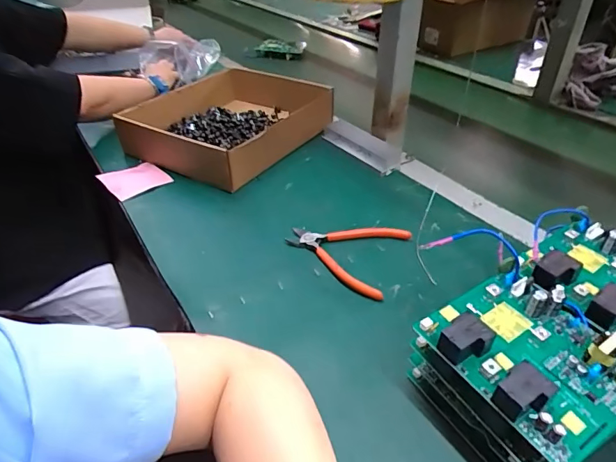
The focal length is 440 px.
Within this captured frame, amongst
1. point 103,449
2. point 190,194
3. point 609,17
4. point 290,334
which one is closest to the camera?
point 103,449

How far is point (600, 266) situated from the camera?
0.401 metres

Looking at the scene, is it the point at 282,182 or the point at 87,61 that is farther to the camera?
the point at 87,61

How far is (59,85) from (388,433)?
2.188 ft

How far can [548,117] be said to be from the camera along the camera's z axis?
0.892 meters

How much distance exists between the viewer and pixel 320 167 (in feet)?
2.255

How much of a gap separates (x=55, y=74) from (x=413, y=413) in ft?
2.284

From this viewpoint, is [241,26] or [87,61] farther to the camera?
[241,26]

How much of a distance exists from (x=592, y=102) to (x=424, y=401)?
766 mm

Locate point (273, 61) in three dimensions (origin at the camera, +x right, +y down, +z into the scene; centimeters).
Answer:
(-8.7, -42.9, 111.6)

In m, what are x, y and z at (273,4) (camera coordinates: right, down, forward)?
(-0.129, -0.847, 1.649)

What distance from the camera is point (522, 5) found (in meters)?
1.127

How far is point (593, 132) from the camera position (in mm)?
820

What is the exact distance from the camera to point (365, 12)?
1427 millimetres

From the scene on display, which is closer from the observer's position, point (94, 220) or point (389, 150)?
point (389, 150)

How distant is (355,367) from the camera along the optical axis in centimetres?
41.0

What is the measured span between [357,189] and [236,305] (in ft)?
0.849

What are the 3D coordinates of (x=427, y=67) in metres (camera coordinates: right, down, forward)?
(0.294, -0.402, 1.088)

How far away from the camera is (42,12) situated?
87.8 cm

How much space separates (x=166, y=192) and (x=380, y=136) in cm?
33.9

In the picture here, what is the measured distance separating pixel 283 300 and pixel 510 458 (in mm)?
250

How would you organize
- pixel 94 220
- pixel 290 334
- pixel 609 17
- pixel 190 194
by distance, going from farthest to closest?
1. pixel 609 17
2. pixel 94 220
3. pixel 190 194
4. pixel 290 334

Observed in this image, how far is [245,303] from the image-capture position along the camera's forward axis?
0.473 metres
